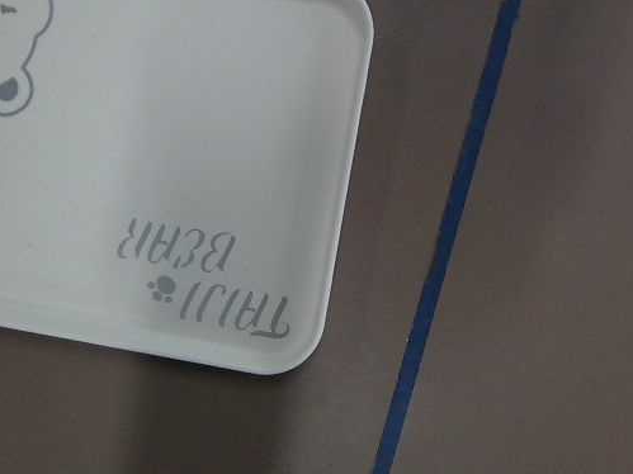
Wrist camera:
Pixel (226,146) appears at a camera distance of 33 centimeters.
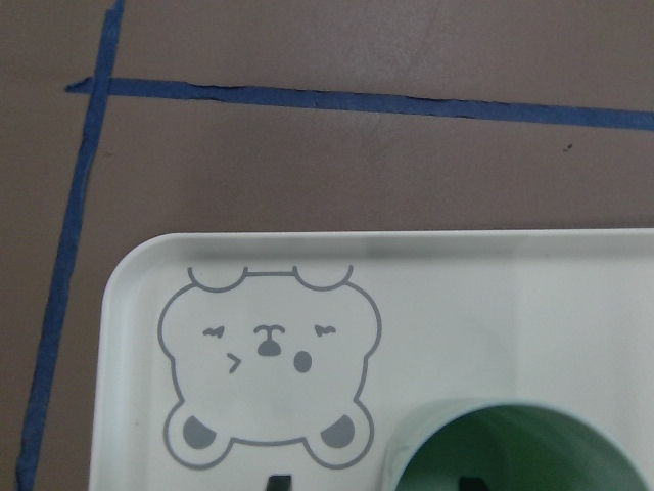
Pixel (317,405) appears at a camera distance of 21 centimeters.
